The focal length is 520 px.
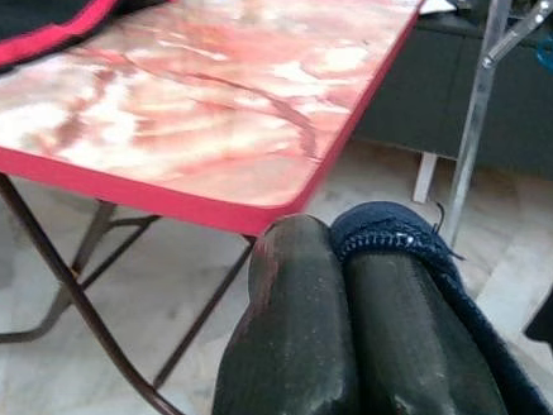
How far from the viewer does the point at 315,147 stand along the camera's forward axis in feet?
1.006

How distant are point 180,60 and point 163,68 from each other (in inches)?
0.88

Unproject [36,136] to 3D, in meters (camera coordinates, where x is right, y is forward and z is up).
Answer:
(-0.138, 0.299, 0.041)

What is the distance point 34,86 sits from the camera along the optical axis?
363 mm

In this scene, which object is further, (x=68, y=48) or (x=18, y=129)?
(x=68, y=48)

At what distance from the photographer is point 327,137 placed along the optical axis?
31.8 cm

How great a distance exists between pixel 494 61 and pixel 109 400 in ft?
2.750

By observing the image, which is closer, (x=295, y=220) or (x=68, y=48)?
(x=295, y=220)

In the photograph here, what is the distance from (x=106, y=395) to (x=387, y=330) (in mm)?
996

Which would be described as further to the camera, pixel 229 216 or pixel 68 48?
pixel 68 48

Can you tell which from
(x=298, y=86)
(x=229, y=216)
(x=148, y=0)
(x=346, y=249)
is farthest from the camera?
(x=148, y=0)

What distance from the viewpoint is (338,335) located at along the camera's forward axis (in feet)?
0.206

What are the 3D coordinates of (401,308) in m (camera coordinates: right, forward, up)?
(0.016, 0.066, -0.013)

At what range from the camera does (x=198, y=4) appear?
1.831 ft

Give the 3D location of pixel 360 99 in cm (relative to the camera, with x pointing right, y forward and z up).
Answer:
(6.1, 36.9, 7.9)

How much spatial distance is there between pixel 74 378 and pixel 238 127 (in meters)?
0.826

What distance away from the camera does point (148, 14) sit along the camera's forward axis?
1.683ft

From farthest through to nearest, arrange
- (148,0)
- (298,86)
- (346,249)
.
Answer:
1. (148,0)
2. (298,86)
3. (346,249)

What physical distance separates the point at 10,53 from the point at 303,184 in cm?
25.8

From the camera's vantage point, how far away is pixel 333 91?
374 mm

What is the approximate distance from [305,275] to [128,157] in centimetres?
23.1

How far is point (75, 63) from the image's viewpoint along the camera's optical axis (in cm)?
40.3

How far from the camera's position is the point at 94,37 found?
17.86 inches
